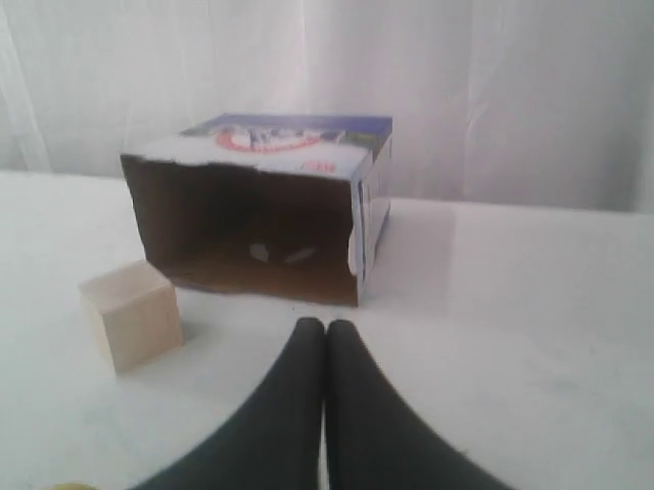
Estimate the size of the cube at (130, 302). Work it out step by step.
Real size ≈ 8.6 cm
Endpoints: (116, 269), (153, 358)
Size in the image = √((153 − 116)² + (358 − 269)²) = 96 px
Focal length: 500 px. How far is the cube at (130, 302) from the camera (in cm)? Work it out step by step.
Depth = focal length × real size ÷ size in the image = 500 × 8.6 ÷ 96 = 44.8 cm
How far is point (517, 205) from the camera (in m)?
0.757
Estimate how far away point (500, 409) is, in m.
0.368
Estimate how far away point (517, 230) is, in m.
0.625
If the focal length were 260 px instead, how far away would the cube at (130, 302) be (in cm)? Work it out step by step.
Depth = focal length × real size ÷ size in the image = 260 × 8.6 ÷ 96 = 23.3 cm
